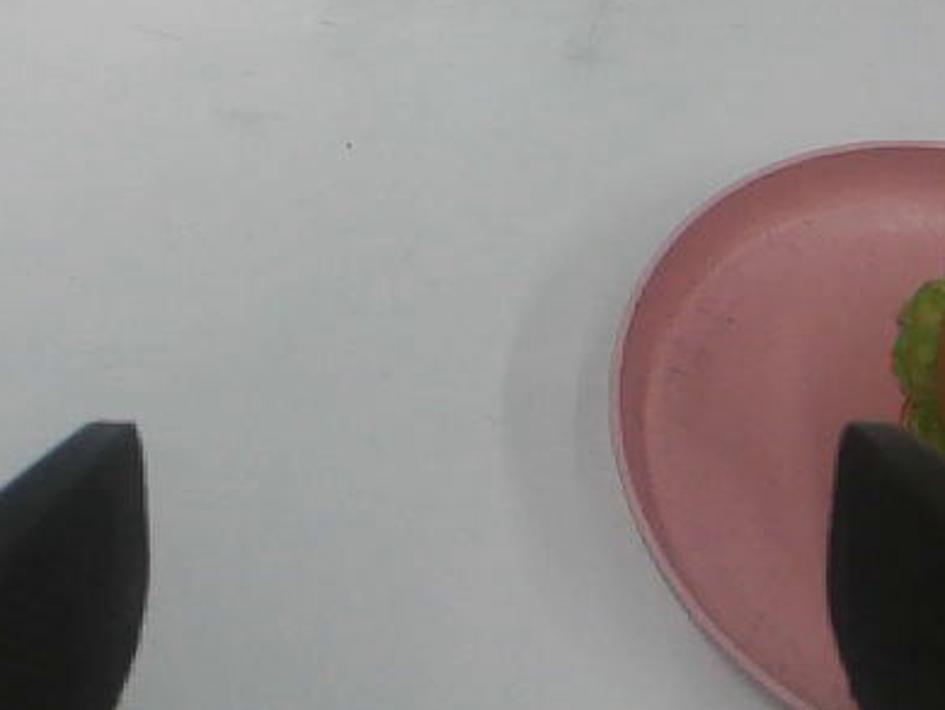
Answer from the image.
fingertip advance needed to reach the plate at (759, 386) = 9 in
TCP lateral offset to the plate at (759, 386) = 4 in to the right
